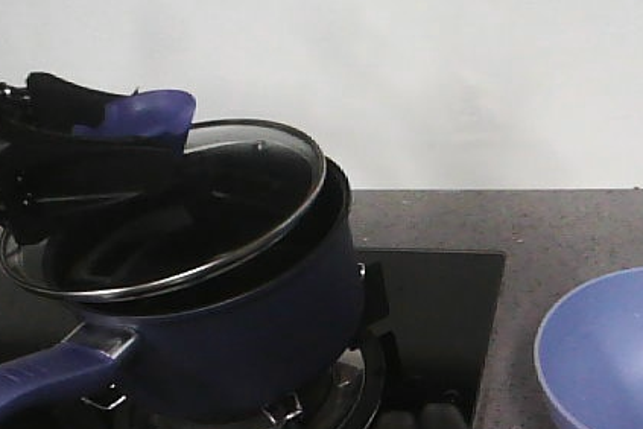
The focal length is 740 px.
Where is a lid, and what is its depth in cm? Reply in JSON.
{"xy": [251, 180], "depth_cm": 42.7}
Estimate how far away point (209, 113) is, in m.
0.678
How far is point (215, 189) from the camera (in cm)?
42.2
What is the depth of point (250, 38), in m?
0.626
